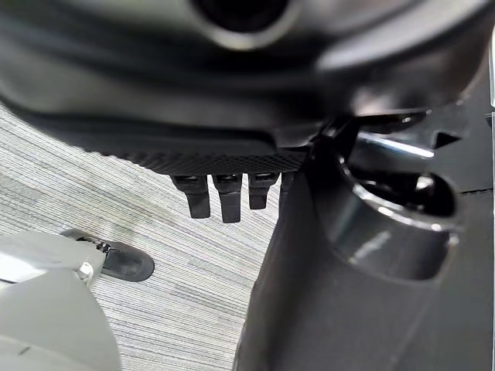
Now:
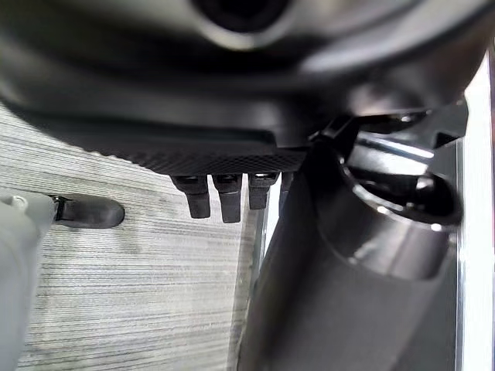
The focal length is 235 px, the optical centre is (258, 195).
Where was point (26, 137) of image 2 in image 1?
[81, 175]
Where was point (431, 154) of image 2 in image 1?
on the gripper
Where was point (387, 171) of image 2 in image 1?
moved
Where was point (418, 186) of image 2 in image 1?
on the gripper
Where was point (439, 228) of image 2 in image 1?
on the gripper
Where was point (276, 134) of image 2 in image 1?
on the gripper
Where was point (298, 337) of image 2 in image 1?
on the gripper
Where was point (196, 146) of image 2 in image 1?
on the gripper
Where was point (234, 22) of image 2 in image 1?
on the gripper
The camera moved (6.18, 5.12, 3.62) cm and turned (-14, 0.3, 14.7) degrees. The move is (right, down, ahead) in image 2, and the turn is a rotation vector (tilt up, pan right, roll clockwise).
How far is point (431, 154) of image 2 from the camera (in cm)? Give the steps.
Same point in image 1: it moves with the camera, so can't triangulate
Estimated depth ≈ 5.6 cm
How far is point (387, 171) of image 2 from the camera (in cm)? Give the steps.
Same point in image 1: it moved, so can't triangulate
Estimated depth ≈ 6.0 cm
